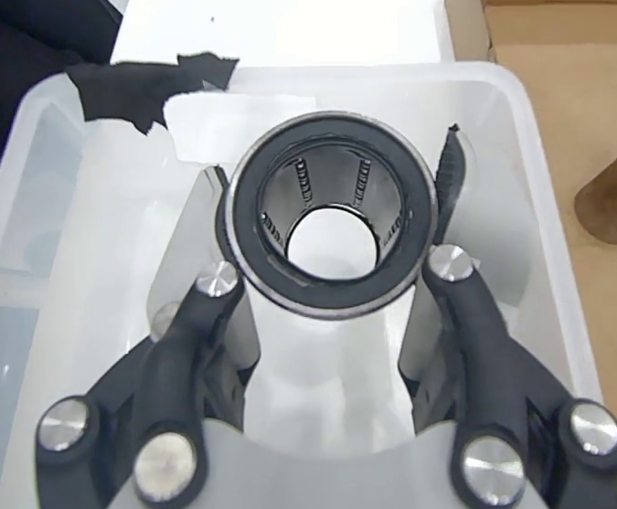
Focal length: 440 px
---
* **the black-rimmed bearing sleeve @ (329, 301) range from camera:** 0.10 m
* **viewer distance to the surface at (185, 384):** 0.08 m
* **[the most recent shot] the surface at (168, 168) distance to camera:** 0.24 m
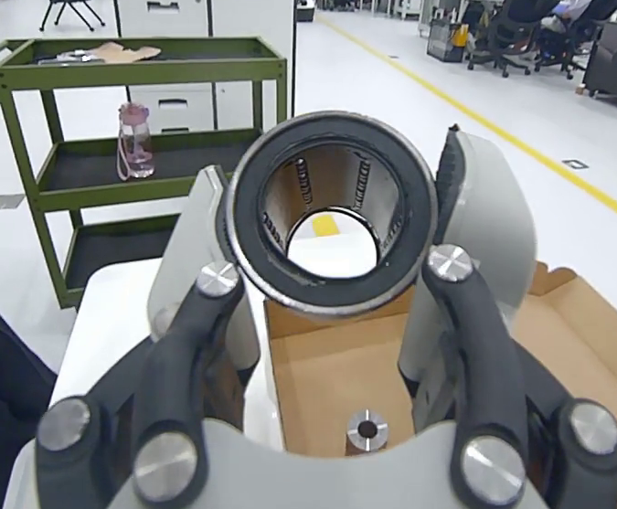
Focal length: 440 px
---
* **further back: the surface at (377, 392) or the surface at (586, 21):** the surface at (586, 21)
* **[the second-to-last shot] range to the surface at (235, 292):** 0.09 m
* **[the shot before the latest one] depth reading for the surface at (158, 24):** 0.30 m
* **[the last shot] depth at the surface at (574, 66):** 3.53 m
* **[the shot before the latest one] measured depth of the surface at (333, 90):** 0.16 m
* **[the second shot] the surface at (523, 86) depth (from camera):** 3.29 m
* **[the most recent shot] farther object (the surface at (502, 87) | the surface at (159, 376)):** the surface at (502, 87)
